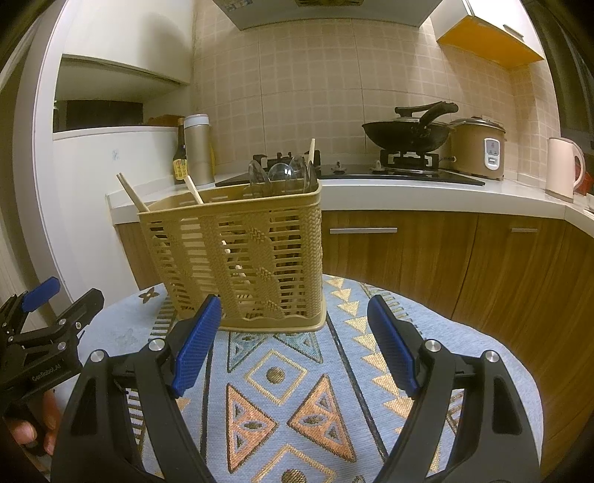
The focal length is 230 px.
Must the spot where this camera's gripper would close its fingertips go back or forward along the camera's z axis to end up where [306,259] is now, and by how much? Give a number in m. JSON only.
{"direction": "forward", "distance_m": 0.067}

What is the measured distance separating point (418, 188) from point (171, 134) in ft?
3.058

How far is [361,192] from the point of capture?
1.375 ft

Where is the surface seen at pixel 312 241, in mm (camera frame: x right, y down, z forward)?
(14, -1, 189)

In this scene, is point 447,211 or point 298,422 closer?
point 298,422

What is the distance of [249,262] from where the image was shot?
0.198m

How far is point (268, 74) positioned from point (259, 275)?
1.008m

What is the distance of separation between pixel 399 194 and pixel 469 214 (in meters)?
0.200

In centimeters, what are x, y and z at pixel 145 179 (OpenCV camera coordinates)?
(-53.8, -22.5, 67.0)

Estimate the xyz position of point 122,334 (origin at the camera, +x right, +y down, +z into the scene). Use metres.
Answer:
(-0.232, 0.123, 0.223)

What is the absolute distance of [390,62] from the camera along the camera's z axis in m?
0.728

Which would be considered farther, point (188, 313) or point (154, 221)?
point (188, 313)

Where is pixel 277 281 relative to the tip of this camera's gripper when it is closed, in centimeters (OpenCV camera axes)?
(-1.8, -0.1, 7.7)

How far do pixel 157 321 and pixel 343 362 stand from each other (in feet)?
0.775

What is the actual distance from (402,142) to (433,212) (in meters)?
0.297

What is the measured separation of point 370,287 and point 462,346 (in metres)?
0.145

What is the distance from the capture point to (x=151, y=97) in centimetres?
84.3

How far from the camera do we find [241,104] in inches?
35.24

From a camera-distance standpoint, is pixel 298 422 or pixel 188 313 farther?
pixel 188 313

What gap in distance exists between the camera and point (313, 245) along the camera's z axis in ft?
0.625

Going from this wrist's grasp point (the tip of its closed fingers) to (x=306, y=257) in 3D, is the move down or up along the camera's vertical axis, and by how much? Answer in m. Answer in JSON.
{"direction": "up", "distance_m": 0.024}

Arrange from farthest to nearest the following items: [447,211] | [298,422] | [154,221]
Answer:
[447,211], [154,221], [298,422]

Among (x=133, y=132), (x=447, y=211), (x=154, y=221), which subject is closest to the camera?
(x=154, y=221)

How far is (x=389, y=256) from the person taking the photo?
47.8cm

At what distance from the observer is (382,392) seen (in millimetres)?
152

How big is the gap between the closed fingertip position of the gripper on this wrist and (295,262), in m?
0.071

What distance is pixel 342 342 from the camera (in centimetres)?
21.2
